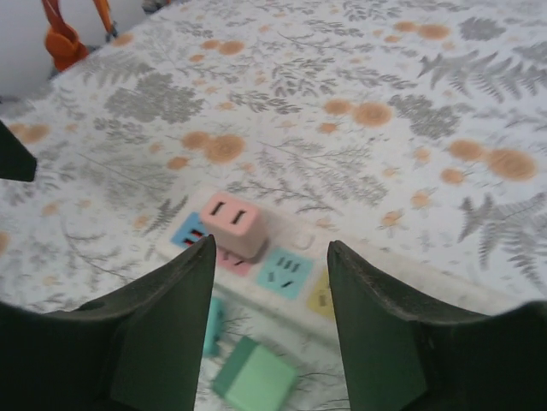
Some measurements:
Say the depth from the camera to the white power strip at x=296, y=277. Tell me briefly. Depth: 248 millimeters.
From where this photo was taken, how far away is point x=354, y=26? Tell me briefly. Around 505 millimeters.
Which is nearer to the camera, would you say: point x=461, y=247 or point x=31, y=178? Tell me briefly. Point x=31, y=178, by the look of it.
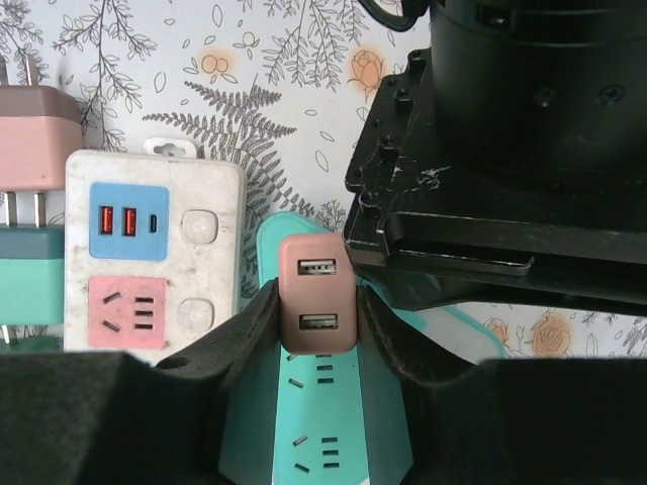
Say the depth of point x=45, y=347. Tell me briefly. Depth: 203 millimeters.
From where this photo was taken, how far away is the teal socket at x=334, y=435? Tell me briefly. Around 192 millimeters.
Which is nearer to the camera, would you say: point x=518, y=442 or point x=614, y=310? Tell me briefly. Point x=518, y=442, by the look of it.
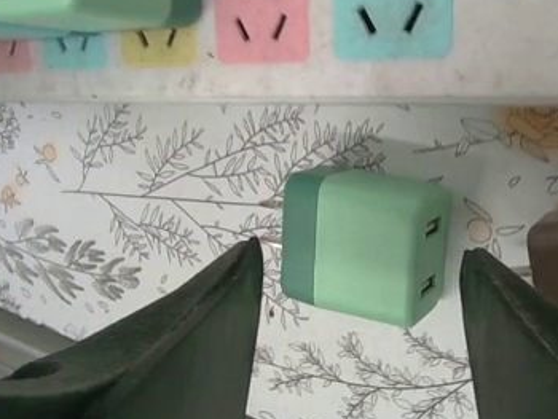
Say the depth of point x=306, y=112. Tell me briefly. Depth: 213 millimeters.
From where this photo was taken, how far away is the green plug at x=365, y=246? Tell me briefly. Around 178 millimeters.
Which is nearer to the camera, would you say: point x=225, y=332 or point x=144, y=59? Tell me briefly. Point x=225, y=332, by the look of it.
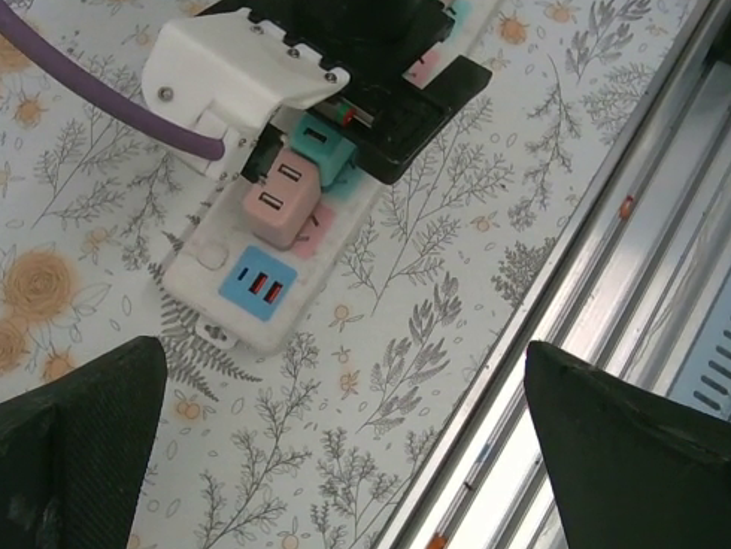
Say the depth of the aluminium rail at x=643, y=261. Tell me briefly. Depth: 384 millimeters.
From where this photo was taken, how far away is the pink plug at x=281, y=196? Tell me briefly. Around 297 millimeters.
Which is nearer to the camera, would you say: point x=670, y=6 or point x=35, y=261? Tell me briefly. Point x=35, y=261, by the look of it.
